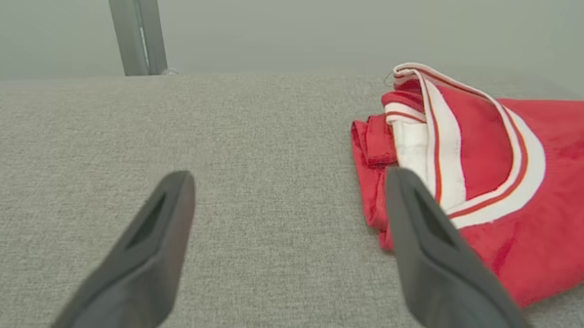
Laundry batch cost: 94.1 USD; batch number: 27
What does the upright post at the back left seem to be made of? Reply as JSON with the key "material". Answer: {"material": "metal"}
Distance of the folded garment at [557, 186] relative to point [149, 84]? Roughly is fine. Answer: approximately 0.34 metres
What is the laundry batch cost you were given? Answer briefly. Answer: 94.1 USD
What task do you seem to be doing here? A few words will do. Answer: Handling or folding a garment
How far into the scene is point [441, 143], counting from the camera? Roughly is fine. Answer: approximately 0.31 metres
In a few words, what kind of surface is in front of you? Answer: A flat grey, fabric-like surface
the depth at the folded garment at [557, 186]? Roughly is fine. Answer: approximately 0.27 metres
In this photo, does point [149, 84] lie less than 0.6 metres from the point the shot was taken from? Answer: yes
